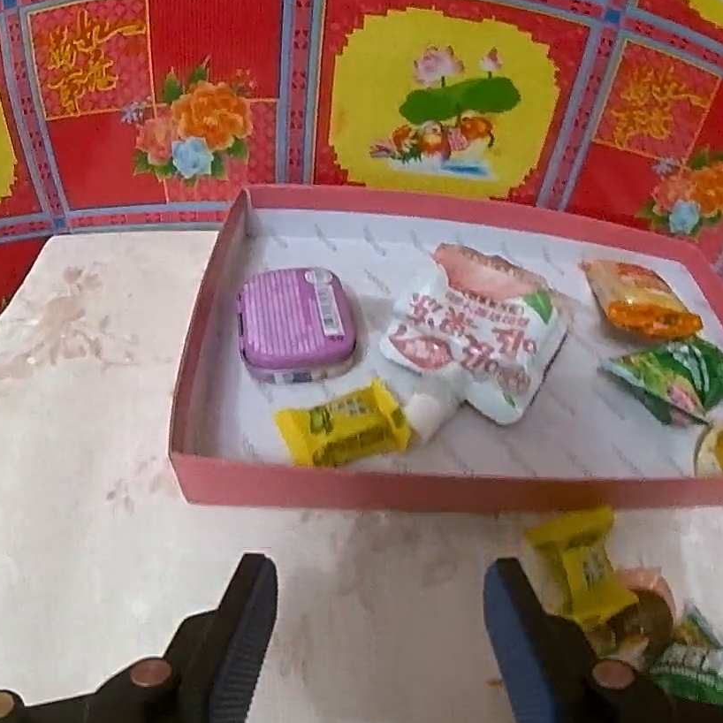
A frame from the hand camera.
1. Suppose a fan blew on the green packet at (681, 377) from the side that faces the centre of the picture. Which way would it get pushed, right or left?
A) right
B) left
A
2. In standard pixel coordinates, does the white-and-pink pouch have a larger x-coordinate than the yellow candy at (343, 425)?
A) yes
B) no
A
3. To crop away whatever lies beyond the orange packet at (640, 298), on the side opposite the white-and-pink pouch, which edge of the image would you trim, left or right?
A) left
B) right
B
